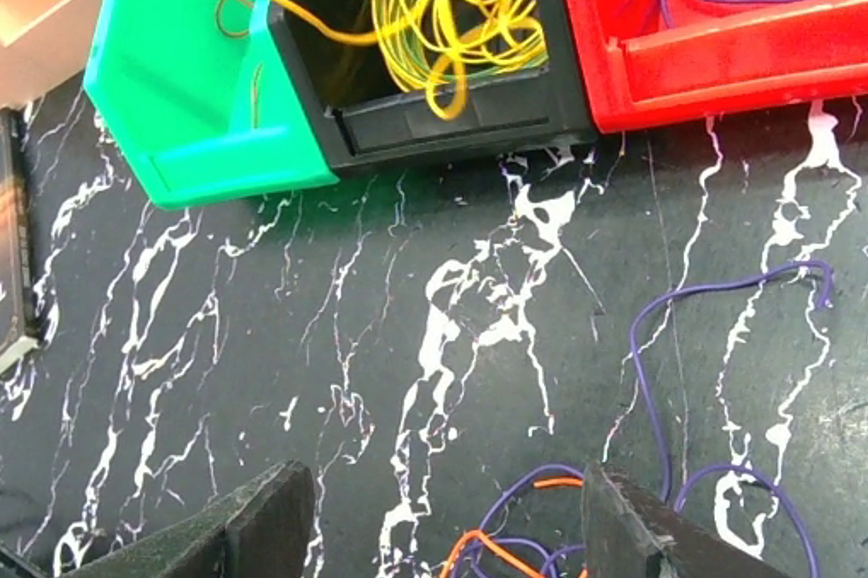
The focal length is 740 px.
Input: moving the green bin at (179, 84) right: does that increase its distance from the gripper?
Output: No
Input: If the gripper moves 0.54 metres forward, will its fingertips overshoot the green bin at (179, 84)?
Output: Yes
